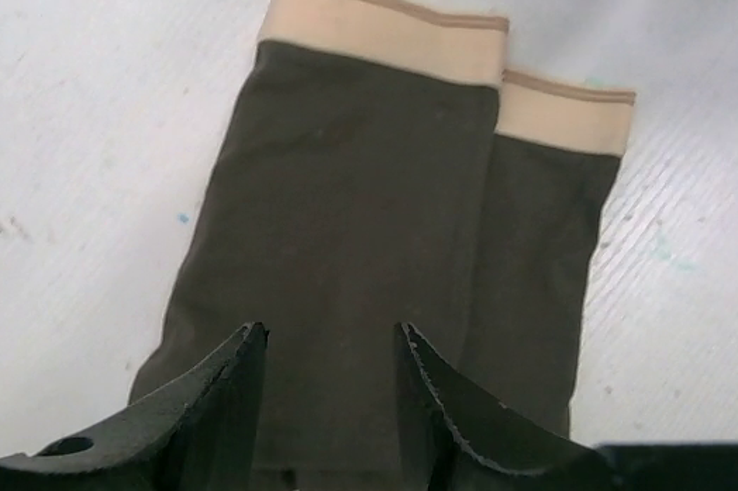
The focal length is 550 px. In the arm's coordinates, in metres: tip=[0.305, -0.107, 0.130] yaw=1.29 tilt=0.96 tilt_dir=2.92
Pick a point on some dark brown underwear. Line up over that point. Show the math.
Dark brown underwear: pixel (341, 215)
Spot straight below the gripper: (359, 321)
Offset right in the image ≈ -0.010 m
Offset up in the image ≈ 0.051 m
Image right, in the arm's axes = (cos(yaw), sin(yaw)) = (cos(1.29), sin(1.29)) = (0.277, 0.961)
Image up, in the arm's axes = (-sin(yaw), cos(yaw)) = (-0.961, 0.277)
Move = offset right × image right + offset up × image up = -0.010 × (0.277, 0.961) + 0.051 × (-0.961, 0.277) = (-0.052, 0.005) m
New position = tip + move = (0.305, -0.107) + (-0.052, 0.005) = (0.253, -0.102) m
Length of the move = √((-0.052)² + 0.005²) = 0.052 m
Already lined up (within 0.02 m)? 0.052 ≥ 0.02, so no
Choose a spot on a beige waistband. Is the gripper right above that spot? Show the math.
Beige waistband: pixel (354, 21)
Spot straight below the gripper: (359, 321)
Offset right in the image ≈ -0.005 m
Offset up in the image ≈ 0.153 m
Image right, in the arm's axes = (cos(yaw), sin(yaw)) = (cos(1.29), sin(1.29)) = (0.277, 0.961)
Image up, in the arm's axes = (-sin(yaw), cos(yaw)) = (-0.961, 0.277)
Move = offset right × image right + offset up × image up = -0.005 × (0.277, 0.961) + 0.153 × (-0.961, 0.277) = (-0.148, 0.038) m
New position = tip + move = (0.305, -0.107) + (-0.148, 0.038) = (0.157, -0.069) m
Length of the move = √((-0.148)² + 0.038²) = 0.153 m
Lined up (within 0.02 m)? 0.153 ≥ 0.02, so no
